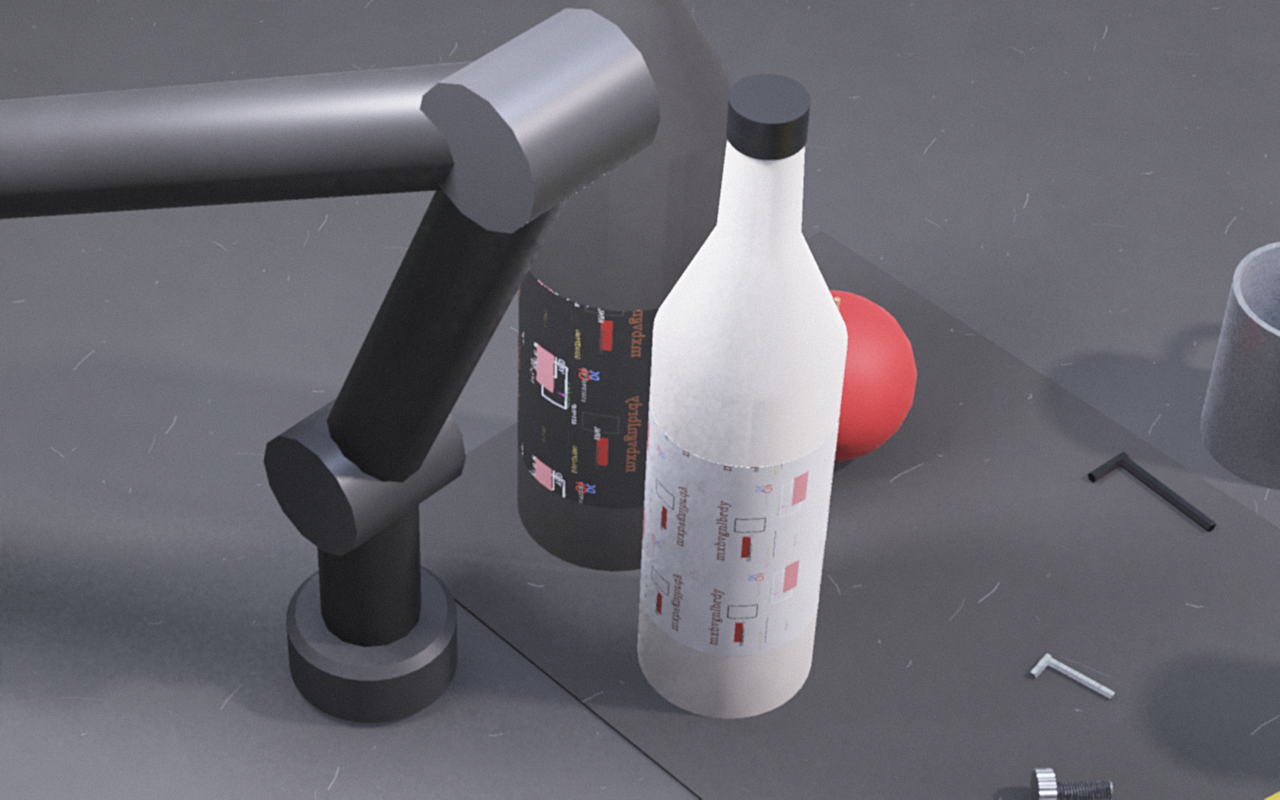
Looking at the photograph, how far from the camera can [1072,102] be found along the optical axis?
1.56 meters

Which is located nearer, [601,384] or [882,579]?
[601,384]

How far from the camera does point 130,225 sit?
145.7 centimetres

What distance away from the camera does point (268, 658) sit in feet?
4.09

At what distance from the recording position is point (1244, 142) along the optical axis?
1539mm

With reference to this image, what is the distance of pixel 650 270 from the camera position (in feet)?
3.84

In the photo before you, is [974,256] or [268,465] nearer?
[268,465]

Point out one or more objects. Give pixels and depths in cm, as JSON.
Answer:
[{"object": "hex key", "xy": [1070, 674], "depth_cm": 125.1}]

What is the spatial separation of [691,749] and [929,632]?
0.416 ft

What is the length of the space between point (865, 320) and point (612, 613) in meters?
0.18

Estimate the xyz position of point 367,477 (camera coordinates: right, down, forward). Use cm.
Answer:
(-10.7, 3.0, 113.1)

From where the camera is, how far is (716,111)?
1.15 m

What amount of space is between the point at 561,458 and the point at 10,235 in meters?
0.36

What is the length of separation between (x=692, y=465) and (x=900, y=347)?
210mm

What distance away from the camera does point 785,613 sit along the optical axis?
1195 mm

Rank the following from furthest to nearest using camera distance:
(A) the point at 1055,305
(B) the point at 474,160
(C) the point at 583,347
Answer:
(A) the point at 1055,305 > (C) the point at 583,347 > (B) the point at 474,160

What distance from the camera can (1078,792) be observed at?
1.19m

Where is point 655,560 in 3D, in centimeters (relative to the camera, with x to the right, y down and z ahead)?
(0.6, 6.6, 119.1)
